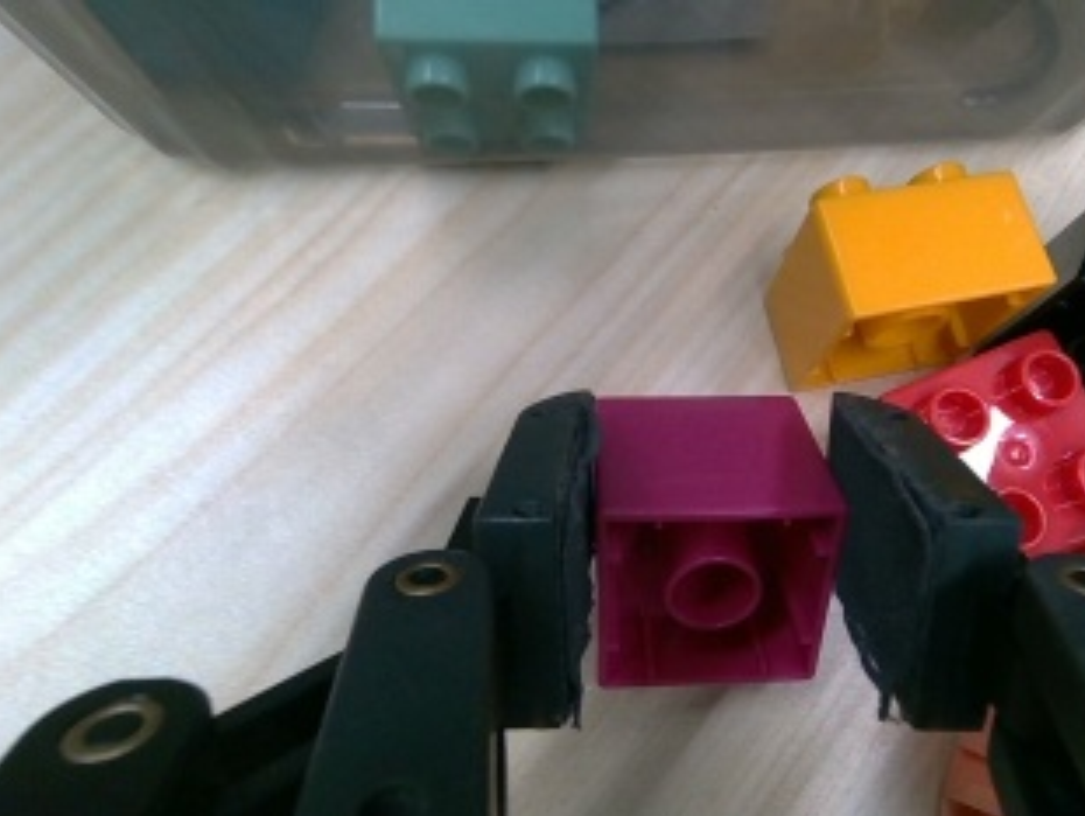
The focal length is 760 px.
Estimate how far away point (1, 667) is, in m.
0.111
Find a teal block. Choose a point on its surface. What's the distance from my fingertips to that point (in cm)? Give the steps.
Where the fingertips would meet: pixel (711, 471), depth ≈ 11.4 cm
Teal block: pixel (491, 61), depth ≈ 11.0 cm
Forward = object depth − fingertip depth = 11.0 − 11.4 = -0.4 cm
Right of the fingertips ≈ -3.2 cm
Down from the fingertips ≈ -6.0 cm
Distance = √(forward² + right² + down²) = √((-0.4)² + (-3.2)² + (-6.0)²) = 6.8 cm
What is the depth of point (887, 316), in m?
0.107
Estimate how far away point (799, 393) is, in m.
0.134
